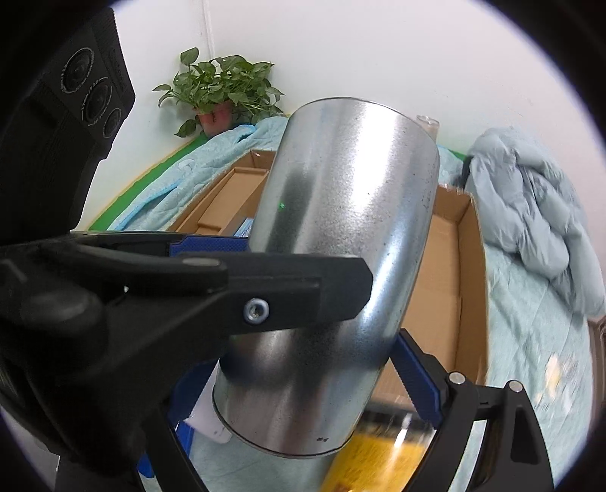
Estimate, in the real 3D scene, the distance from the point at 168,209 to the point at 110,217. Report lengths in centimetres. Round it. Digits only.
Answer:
38
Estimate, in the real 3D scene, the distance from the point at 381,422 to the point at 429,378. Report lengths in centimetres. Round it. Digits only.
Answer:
11
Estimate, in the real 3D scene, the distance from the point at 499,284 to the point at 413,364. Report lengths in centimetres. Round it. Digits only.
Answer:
32
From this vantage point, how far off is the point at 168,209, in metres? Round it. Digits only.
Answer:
0.42
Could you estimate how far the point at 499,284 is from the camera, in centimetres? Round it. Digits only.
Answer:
27
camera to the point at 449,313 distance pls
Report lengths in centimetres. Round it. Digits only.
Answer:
25
